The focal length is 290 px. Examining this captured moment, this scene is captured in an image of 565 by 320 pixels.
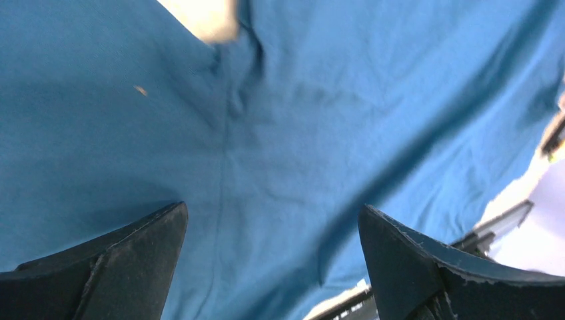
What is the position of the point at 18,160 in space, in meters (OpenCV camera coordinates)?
(-0.100, 0.000, 0.107)

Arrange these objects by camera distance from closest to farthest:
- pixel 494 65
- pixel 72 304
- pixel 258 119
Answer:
pixel 72 304 → pixel 258 119 → pixel 494 65

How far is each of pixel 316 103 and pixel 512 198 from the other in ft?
2.012

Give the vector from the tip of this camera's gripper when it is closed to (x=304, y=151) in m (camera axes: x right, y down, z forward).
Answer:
(0.019, -0.030, 0.035)

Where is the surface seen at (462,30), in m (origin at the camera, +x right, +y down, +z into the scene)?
(0.134, -0.099, 0.216)

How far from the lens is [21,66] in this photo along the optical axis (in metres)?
0.095

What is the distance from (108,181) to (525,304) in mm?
145

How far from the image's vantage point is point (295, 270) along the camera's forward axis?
0.808ft

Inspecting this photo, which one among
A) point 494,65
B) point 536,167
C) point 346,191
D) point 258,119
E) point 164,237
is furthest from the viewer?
point 536,167

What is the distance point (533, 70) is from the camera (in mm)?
323

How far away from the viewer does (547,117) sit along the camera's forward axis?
0.438 m

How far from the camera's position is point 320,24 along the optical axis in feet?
0.480

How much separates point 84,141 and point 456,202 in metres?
0.419

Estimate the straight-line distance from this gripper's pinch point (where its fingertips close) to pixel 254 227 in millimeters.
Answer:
53

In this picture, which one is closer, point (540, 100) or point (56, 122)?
point (56, 122)

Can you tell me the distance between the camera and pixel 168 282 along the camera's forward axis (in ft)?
0.414

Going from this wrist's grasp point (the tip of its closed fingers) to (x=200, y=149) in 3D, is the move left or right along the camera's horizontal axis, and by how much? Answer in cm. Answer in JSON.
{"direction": "left", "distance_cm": 3.5}

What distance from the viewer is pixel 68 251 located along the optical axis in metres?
0.084

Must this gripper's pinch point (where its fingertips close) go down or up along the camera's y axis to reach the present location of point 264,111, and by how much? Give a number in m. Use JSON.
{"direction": "up", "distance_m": 0.050}

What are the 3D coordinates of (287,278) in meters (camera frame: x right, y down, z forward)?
(0.001, 0.100, 0.244)

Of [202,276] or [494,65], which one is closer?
[202,276]

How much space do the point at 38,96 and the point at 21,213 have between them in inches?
1.99

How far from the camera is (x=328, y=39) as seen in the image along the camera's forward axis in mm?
154

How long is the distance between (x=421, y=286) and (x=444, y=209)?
0.339m

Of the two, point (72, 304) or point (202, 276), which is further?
point (202, 276)

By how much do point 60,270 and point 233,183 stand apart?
0.103 m

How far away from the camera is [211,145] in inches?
5.66
